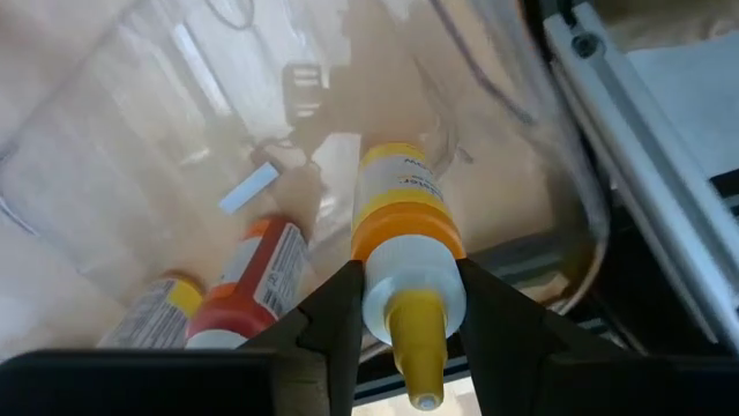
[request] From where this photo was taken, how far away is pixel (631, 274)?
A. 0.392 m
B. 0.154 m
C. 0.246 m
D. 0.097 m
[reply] B. 0.154 m
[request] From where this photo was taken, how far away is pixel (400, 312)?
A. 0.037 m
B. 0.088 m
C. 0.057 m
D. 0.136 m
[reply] B. 0.088 m
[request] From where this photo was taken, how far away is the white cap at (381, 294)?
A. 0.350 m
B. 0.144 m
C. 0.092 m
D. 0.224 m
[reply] C. 0.092 m
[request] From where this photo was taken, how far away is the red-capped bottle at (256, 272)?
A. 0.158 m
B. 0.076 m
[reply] A. 0.158 m
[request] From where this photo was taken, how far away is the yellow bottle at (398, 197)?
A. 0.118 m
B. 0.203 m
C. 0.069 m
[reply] A. 0.118 m
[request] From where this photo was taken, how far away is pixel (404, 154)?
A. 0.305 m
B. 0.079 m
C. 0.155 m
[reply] C. 0.155 m
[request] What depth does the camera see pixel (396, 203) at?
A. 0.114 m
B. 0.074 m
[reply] A. 0.114 m
